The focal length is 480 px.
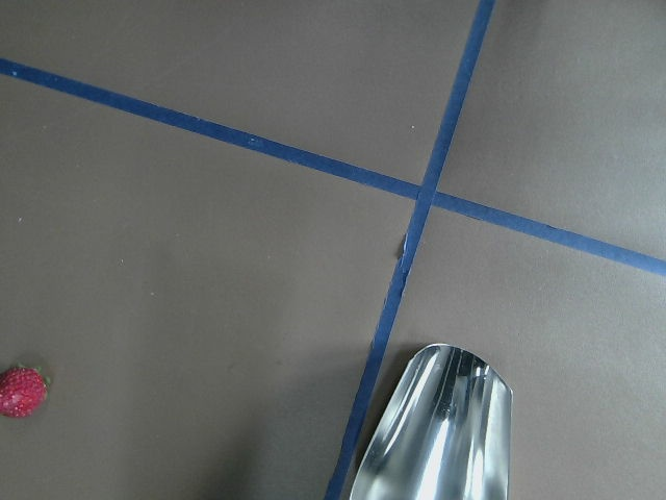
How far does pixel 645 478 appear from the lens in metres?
0.338

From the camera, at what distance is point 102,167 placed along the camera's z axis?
12.79 inches

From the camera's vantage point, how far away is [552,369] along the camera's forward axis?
1.096 ft

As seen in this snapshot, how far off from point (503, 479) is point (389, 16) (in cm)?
31.6

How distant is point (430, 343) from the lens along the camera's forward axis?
33.2 cm

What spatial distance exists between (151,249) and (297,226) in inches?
3.94

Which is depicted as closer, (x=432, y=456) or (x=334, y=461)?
(x=432, y=456)

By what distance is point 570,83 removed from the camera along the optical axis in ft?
1.074

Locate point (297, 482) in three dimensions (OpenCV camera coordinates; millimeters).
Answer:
(-26, 163, 334)

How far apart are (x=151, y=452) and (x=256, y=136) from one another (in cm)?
22.9

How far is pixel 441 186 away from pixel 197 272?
0.580ft

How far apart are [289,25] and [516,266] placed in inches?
8.84

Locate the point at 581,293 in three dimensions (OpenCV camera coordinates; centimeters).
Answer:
(17.1, 3.1, 33.3)

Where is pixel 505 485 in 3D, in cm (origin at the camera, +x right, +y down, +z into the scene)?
(11.2, 15.5, 31.4)

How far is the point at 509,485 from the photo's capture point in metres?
0.338

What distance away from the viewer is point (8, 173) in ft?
1.063

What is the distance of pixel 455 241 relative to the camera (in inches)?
12.98

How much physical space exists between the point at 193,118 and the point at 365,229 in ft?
0.455

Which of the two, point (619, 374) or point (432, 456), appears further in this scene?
point (619, 374)

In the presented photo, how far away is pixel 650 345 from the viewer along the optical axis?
33.5cm
